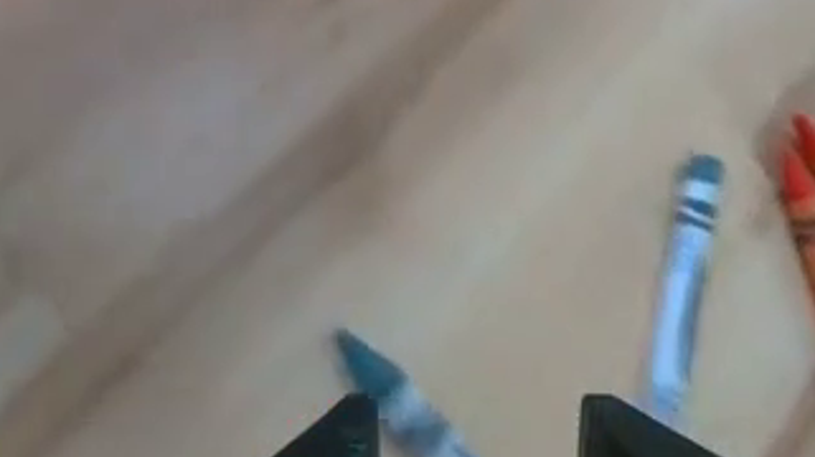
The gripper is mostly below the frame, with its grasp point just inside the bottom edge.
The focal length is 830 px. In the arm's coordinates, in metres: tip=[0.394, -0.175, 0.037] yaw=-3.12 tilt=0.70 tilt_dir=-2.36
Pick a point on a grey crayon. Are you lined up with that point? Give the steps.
Grey crayon: pixel (422, 435)
Spot straight below the gripper: (340, 424)
Offset right in the image ≈ 0.017 m
Offset up in the image ≈ -0.002 m
Image right, in the arm's axes = (cos(yaw), sin(yaw)) = (cos(-3.12), sin(-3.12)) = (-1.000, -0.022)
Image up, in the arm's axes = (-sin(yaw), cos(yaw)) = (0.022, -1.000)
Move = offset right × image right + offset up × image up = 0.017 × (-1.000, -0.022) + (-0.002) × (0.022, -1.000) = (-0.017, 0.002) m
New position = tip + move = (0.394, -0.175) + (-0.017, 0.002) = (0.377, -0.173) m
Distance to move = √((-0.017)² + 0.002²) = 0.017 m
Lined up (within 0.02 m)? 0.017 < 0.02, so yes
